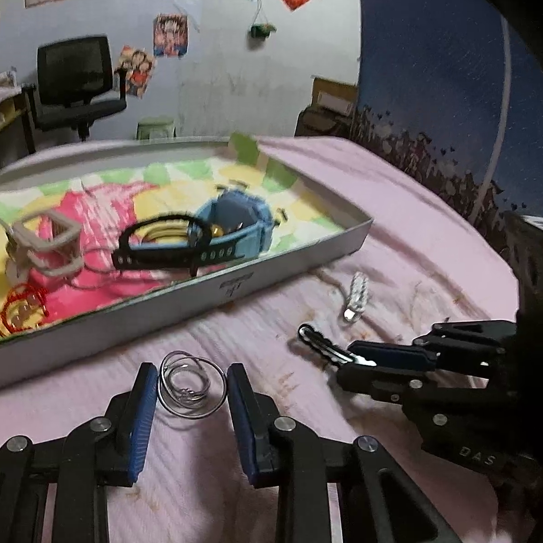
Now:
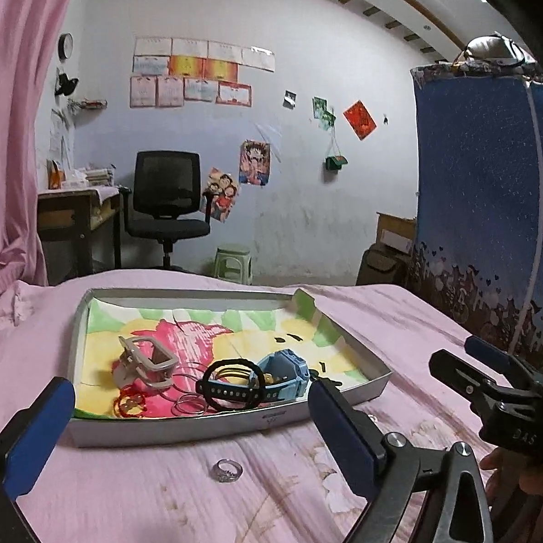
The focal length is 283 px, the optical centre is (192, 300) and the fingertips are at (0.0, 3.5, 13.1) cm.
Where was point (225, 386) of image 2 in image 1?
[156, 250]
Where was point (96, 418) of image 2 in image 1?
out of view
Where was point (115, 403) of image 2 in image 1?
[0, 315]
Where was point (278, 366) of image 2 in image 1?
[226, 212]
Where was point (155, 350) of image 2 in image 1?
[54, 225]
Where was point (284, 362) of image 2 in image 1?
[234, 206]
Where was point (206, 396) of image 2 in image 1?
[133, 270]
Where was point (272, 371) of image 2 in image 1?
[220, 220]
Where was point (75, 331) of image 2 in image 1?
out of view
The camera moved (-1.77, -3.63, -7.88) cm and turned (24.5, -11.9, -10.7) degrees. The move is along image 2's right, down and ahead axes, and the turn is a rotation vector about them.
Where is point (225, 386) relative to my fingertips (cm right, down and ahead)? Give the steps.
Match in image 1: (156, 250)
Lens distortion: too large to triangulate
Depth by eye ~ 24.1 cm
Right of the camera ~ 3.0 cm
Down from the camera ~ 7.6 cm
From the fingertips = (right, down, depth) - fingertips = (3.0, 7.6, 24.1) - (0.0, 3.5, 13.1) = (3.0, 4.1, 11.0) cm
Is that point where the fingertips would close? no
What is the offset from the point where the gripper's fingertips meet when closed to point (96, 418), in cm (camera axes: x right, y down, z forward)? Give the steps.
Match in image 1: out of view, so can't triangulate
Depth by eye ~ 17.5 cm
Right of the camera ~ -6.6 cm
Down from the camera ~ 8.2 cm
From the fingertips = (right, down, depth) - fingertips = (-6.6, 8.2, 17.5) - (0.0, 3.5, 13.1) = (-6.6, 4.7, 4.4) cm
Is that point where the fingertips would close? no
